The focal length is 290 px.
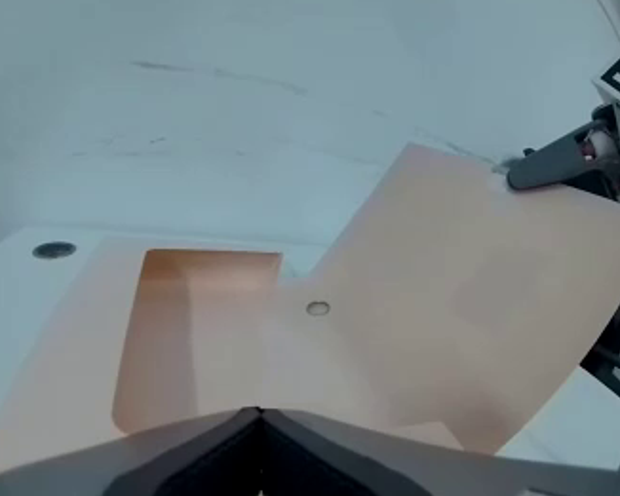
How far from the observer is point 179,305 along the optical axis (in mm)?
303

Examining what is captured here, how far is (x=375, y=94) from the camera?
599 millimetres

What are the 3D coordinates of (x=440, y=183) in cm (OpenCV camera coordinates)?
(15.0, -7.5, 32.3)

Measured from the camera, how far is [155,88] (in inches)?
16.86

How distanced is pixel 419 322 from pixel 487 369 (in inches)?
3.12

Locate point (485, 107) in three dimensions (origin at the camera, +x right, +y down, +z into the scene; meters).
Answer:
(0.505, -0.398, 0.736)

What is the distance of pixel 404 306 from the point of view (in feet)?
0.975

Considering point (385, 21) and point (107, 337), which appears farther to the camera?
point (385, 21)

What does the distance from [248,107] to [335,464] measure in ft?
1.846

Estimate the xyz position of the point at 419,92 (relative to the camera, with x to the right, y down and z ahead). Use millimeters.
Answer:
(266, -369, 639)

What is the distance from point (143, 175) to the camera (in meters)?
0.471

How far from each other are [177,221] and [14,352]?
389mm

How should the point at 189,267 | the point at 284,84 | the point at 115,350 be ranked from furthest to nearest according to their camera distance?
the point at 284,84 > the point at 189,267 > the point at 115,350

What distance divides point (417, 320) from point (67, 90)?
636 mm

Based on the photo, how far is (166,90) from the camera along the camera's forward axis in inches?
17.24

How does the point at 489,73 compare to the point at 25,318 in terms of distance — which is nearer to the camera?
the point at 25,318

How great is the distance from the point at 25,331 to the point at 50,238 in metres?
0.264

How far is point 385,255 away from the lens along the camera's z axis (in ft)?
1.112

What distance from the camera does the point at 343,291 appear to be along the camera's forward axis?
360 mm

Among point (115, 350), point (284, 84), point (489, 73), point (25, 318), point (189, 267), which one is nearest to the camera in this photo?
point (115, 350)

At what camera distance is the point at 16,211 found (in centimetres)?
37.8

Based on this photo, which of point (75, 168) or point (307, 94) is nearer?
point (75, 168)

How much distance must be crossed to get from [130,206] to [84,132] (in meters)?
0.162
